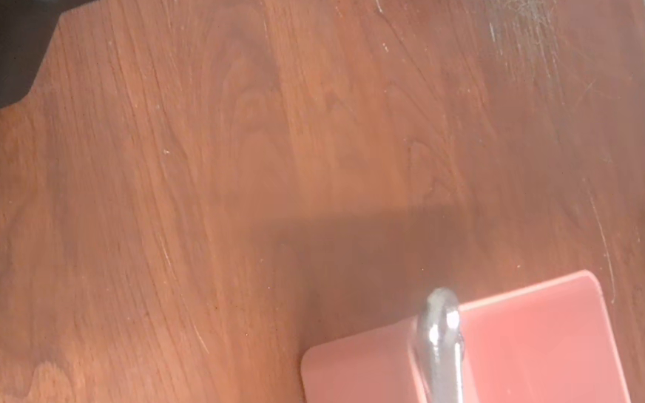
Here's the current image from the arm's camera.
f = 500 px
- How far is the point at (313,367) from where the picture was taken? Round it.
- 10 in
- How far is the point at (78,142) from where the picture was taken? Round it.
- 8 in
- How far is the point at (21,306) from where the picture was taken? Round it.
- 7 in
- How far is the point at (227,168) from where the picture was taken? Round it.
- 10 in
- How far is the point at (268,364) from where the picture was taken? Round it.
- 10 in
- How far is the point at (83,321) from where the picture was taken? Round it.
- 8 in
